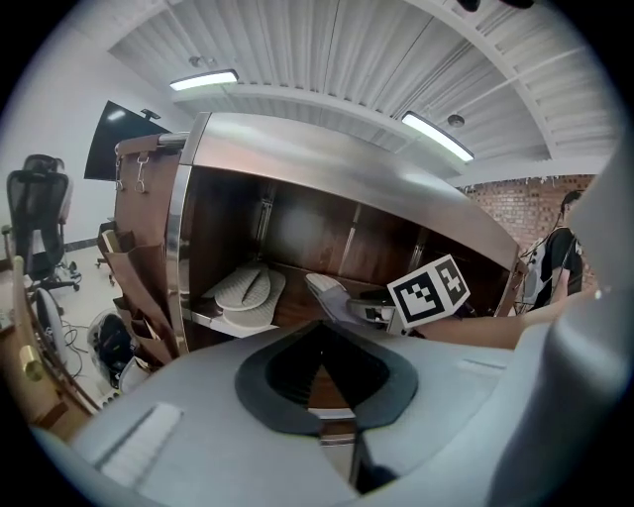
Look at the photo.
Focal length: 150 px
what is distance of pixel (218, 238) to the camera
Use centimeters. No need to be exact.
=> 28
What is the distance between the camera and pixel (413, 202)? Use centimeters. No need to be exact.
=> 17
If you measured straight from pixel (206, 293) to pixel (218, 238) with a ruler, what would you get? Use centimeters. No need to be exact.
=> 12
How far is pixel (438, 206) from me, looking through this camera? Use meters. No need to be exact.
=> 0.17
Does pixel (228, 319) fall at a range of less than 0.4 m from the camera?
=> yes
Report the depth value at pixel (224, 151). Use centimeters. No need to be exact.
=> 14
